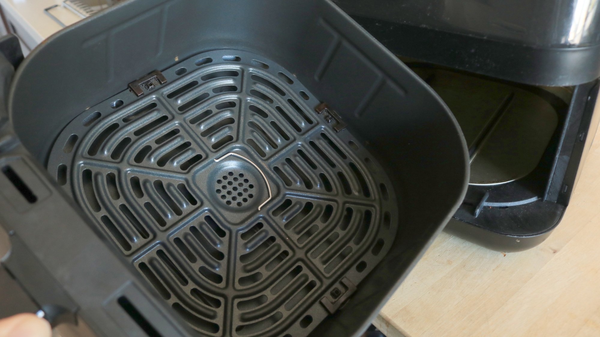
Q1. i need the depth for the circular center vent at (234,189)
I need it in cm. Just the number.
A1. 39.7

Q2. What's the straight distance from the circular center vent at (234,189) over to the metal clip on plate at (147,82), in cm? Just the number.
A2. 9.2

Q3. 28 centimetres — is the spot at pixel (236,148) closer than that to the camera? Return a boolean.
A3. false

Q4. Give the depth of the spot at pixel (169,111) relative to the camera. I need it in cm. Just the number.
A4. 41.0

Q5. From the camera, how far is the metal clip on plate at (147,82), in cm? Just the number.
A5. 41.5

Q6. Does the spot at pixel (506,121) fall at a range of less than 100 centimetres from the camera? Return a boolean.
A6. true

Q7. Less than 18 centimetres between the lens and the spot at pixel (87,195)? Return a boolean.
A7. false

